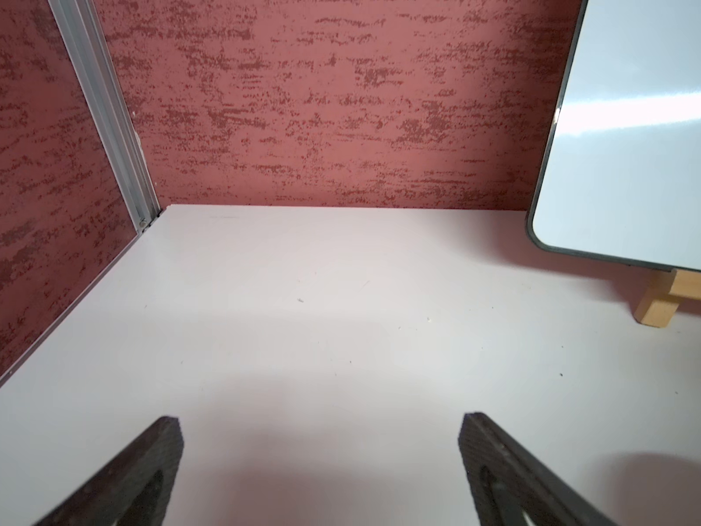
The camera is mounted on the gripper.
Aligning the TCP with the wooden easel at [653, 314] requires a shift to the right.
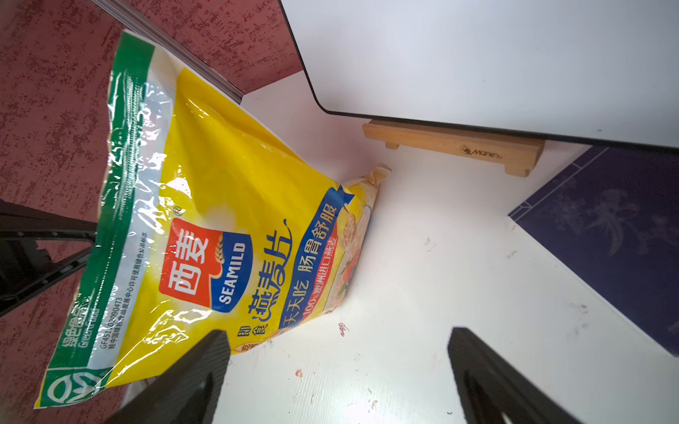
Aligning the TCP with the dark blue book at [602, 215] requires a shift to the right.
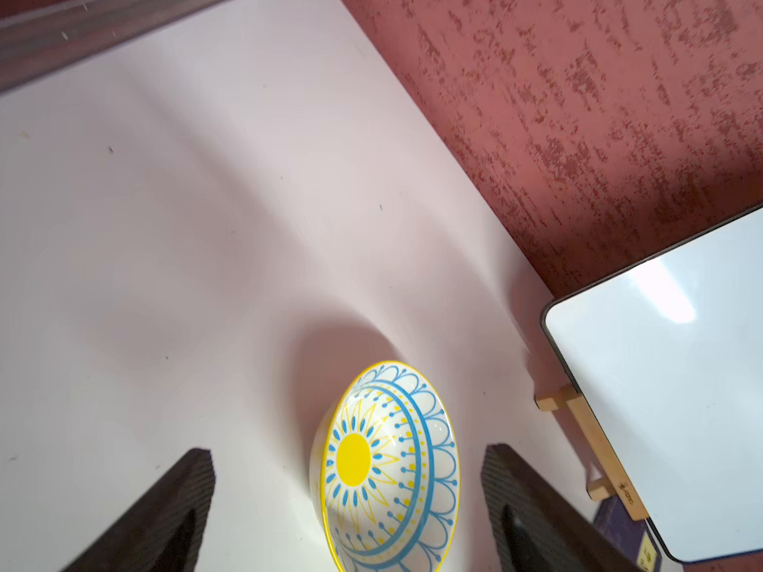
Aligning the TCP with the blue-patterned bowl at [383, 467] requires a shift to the right.
